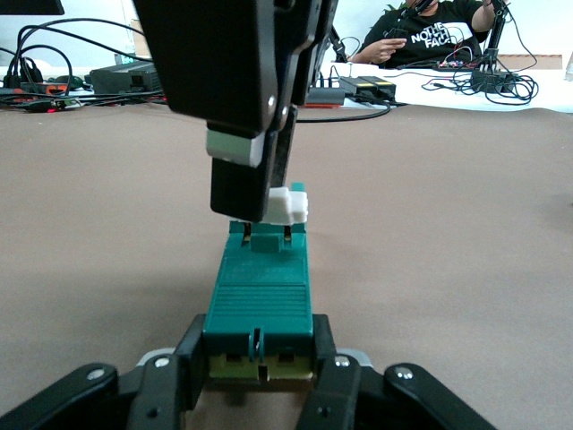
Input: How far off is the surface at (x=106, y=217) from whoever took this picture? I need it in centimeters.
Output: Roughly 27.1 centimeters.
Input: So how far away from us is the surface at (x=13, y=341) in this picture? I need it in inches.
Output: Roughly 6.5 inches.
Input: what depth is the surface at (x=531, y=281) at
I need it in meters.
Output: Roughly 0.202 meters.
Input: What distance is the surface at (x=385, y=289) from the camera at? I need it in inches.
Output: Roughly 7.7 inches.
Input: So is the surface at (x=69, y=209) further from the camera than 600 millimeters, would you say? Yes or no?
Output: No.
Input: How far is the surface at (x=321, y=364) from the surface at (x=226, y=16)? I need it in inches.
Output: Roughly 4.3 inches.
